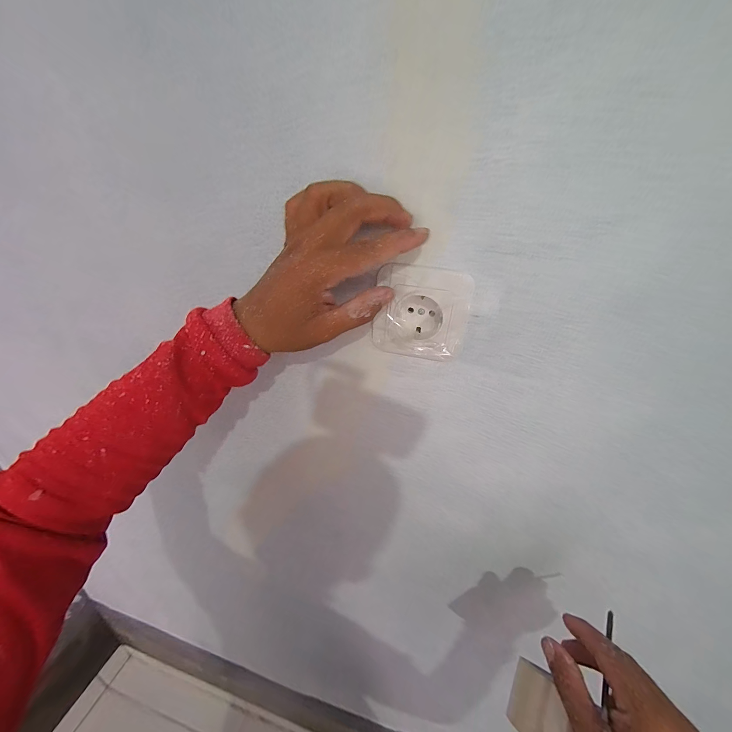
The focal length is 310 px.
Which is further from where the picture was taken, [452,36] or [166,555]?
[166,555]

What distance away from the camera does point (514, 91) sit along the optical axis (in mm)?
190

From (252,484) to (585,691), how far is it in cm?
40.4

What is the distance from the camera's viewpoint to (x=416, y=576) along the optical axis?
1.495 ft

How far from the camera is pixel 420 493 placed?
0.37 meters

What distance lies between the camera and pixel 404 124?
0.21 meters

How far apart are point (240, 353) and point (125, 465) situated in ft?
0.43

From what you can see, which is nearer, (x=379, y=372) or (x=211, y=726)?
(x=379, y=372)

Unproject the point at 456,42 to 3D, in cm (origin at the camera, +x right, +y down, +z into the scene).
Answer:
(5.5, -19.5, 18.6)

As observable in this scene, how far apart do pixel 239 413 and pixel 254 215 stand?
233 millimetres

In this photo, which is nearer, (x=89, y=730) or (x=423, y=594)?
(x=423, y=594)

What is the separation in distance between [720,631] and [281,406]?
4.054 ft

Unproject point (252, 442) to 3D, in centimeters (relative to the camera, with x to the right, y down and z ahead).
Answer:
(-15.0, 10.1, 40.7)

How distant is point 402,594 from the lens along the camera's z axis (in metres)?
0.48

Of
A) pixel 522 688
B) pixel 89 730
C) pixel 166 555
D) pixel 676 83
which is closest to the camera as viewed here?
pixel 676 83

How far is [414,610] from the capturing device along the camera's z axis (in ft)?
1.60

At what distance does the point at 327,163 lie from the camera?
0.24m

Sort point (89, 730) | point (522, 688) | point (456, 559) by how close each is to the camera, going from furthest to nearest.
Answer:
1. point (89, 730)
2. point (456, 559)
3. point (522, 688)

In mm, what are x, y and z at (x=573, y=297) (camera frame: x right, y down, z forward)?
(155, -51, 231)

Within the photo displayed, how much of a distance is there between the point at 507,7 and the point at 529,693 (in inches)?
19.92

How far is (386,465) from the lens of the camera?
0.36 metres

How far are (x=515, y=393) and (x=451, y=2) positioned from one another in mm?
269

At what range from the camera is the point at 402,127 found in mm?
214
